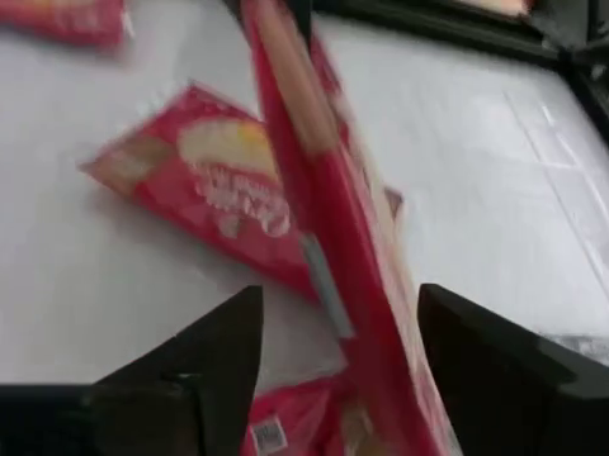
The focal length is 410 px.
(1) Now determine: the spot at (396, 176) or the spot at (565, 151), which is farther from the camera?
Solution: The spot at (565, 151).
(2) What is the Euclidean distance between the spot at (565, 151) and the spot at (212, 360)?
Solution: Approximately 40.3 cm.
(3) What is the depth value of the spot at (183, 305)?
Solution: Approximately 19.5 cm.
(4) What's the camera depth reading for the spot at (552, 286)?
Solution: Approximately 27.2 cm.
